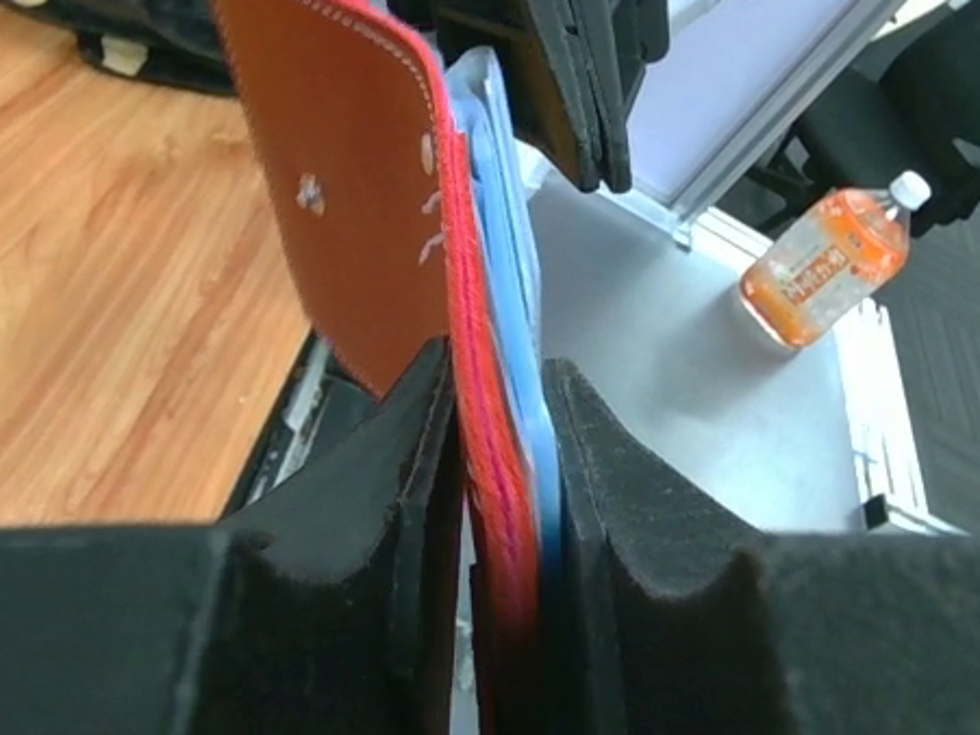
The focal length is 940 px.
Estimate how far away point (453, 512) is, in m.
0.116
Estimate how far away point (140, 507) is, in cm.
52.3
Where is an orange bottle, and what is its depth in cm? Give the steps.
Pixel: (833, 255)
Edges: (759, 320), (923, 181)
Apparent span = √((923 - 759)² + (320 - 181)²) = 215 px
True span ≈ 20.1 cm
Depth = focal length · true span / apparent span = 940 · 20.1 / 215 = 87.9 cm
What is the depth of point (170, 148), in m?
0.701
